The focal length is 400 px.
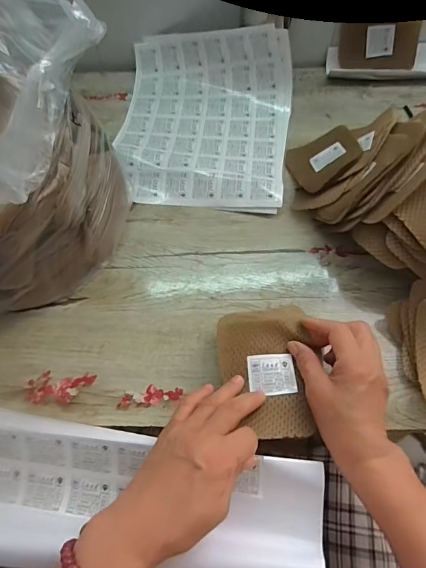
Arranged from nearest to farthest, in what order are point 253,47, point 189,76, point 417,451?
point 253,47
point 189,76
point 417,451

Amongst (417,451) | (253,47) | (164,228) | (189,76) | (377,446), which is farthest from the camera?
(417,451)

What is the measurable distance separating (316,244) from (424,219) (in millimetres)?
135

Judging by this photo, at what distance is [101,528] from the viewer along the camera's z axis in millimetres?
284

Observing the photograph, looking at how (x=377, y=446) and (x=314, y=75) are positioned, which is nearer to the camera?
(x=377, y=446)

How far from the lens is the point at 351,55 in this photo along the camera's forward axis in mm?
680

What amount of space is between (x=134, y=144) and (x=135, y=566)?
532mm

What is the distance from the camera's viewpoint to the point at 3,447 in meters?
0.39

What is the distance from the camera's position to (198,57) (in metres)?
0.67

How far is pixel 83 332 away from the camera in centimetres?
46.4

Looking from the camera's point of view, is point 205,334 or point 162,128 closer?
point 205,334

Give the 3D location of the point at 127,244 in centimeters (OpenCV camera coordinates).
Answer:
(-11.1, -5.1, 52.3)

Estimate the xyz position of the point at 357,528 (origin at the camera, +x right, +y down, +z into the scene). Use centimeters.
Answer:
(13.5, 23.0, 37.8)

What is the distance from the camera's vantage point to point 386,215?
1.426 feet

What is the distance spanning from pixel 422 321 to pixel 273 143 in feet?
1.12

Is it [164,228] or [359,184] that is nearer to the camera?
[359,184]

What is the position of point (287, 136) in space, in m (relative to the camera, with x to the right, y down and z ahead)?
(0.115, -0.229, 0.626)

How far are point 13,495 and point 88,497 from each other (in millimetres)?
74

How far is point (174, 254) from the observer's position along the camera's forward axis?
522 millimetres

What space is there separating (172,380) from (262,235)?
0.727ft

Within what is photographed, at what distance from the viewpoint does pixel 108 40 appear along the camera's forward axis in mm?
707

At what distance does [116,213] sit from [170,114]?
255mm

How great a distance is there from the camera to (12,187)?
0.30 metres
